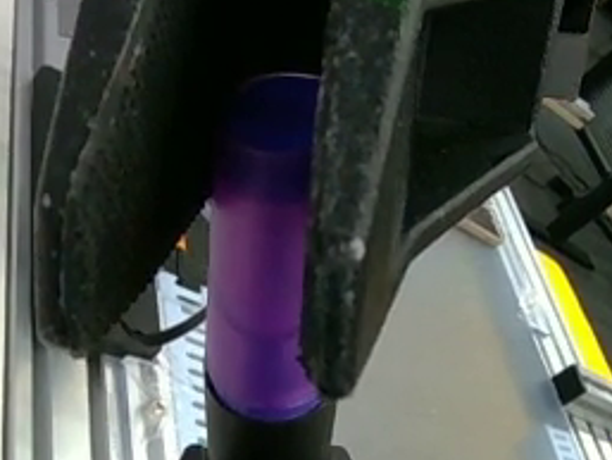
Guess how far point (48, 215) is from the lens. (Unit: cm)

About 7 cm.

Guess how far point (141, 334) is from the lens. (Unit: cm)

About 46 cm.

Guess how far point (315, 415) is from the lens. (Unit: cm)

About 11 cm.

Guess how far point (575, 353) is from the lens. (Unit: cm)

About 89 cm.

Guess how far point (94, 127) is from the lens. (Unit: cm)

About 7 cm.

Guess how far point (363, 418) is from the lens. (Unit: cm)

About 58 cm.

